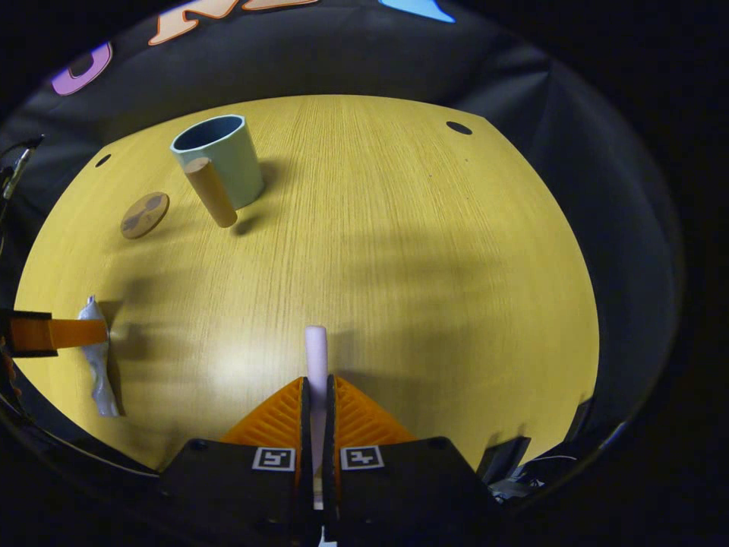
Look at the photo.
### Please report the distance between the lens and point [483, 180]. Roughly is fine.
12 in

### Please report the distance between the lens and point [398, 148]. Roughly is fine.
12 in

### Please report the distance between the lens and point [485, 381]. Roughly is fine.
7 in

